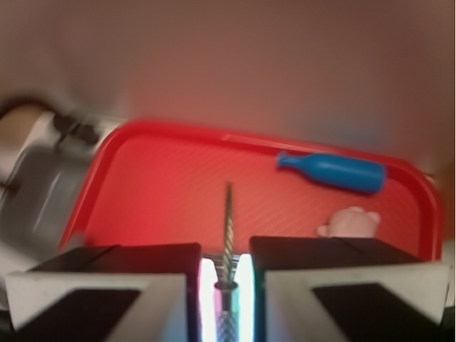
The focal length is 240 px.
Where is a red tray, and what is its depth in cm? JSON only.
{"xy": [177, 178], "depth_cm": 29.5}
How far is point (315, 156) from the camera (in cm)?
25.7
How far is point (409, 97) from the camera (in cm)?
19.8
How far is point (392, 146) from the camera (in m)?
0.249
